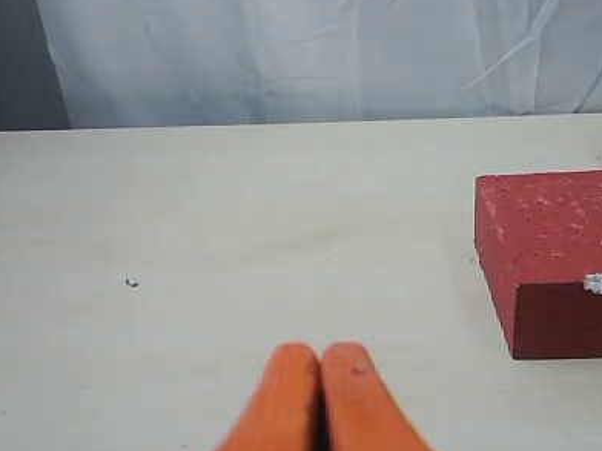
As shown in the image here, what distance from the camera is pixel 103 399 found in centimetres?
39.5

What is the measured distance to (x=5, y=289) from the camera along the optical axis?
0.488m

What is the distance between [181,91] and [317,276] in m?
0.319

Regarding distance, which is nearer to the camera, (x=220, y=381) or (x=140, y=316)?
(x=220, y=381)

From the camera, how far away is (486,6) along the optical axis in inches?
25.58

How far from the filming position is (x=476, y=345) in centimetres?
41.1

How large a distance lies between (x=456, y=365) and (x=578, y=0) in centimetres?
39.2

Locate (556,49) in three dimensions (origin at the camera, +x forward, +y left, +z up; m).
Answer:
(0.666, -0.227, 0.156)

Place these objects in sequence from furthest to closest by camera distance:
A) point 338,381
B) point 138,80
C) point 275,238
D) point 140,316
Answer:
1. point 138,80
2. point 275,238
3. point 140,316
4. point 338,381

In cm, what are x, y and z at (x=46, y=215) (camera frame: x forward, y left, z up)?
(56.8, 18.9, 0.8)

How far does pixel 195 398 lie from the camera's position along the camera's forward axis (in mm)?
391

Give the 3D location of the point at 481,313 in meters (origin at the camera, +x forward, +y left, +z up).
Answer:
(0.434, -0.103, -0.050)

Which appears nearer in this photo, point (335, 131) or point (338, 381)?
point (338, 381)

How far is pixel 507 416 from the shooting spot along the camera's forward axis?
366 millimetres

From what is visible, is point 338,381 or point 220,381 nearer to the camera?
point 338,381

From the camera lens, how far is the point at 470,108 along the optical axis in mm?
702

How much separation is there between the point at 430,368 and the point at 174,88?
428 mm

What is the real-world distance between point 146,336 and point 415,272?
168 millimetres

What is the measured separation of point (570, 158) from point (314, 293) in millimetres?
261

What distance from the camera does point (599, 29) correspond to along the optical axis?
0.653 m

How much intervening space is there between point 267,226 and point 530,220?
18.7cm

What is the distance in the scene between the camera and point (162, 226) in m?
0.543

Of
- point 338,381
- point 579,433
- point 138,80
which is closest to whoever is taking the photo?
point 338,381
